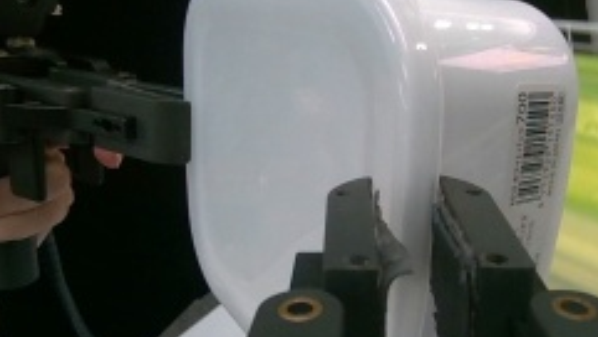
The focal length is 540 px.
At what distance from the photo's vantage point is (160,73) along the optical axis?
119.8 cm

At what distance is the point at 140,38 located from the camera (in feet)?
3.795

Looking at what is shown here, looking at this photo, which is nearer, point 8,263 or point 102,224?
point 8,263

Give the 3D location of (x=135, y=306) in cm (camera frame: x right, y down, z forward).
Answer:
(-40.4, 34.6, 138.4)

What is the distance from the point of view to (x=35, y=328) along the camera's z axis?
1.260 meters

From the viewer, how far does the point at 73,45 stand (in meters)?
1.107

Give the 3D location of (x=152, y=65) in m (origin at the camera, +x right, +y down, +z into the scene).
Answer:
(-0.303, -0.215, 1.187)

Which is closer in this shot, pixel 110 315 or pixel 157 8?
pixel 157 8

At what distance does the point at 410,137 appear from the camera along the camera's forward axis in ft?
0.299

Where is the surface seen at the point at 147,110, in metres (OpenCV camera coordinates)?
(-0.054, -0.021, 0.202)

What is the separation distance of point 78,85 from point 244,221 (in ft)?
0.357

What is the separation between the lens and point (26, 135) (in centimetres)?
21.5

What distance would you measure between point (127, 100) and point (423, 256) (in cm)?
14.2

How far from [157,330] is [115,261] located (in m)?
0.257

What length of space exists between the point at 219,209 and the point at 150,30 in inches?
41.38

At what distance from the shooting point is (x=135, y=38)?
1154mm

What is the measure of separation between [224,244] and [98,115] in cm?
6.7

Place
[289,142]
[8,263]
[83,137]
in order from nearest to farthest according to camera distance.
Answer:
1. [289,142]
2. [83,137]
3. [8,263]

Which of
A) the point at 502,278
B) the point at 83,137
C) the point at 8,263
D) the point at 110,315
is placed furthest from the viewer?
the point at 110,315

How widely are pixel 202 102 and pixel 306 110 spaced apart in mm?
71

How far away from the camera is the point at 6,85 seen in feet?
0.721

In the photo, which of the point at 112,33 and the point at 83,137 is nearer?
the point at 83,137

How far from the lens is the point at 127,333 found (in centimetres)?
140.3
